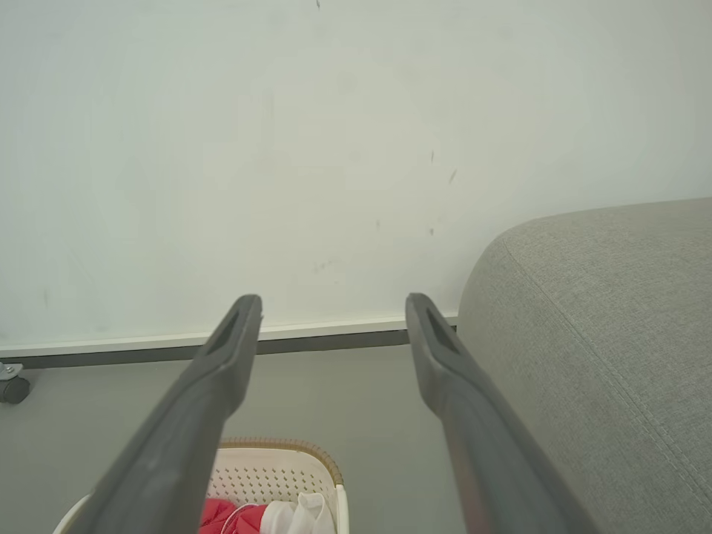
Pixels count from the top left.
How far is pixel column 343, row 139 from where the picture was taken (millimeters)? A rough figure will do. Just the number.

549

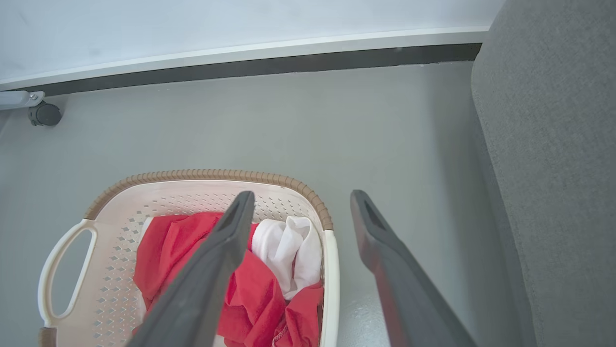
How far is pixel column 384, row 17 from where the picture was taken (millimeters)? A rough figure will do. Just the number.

396

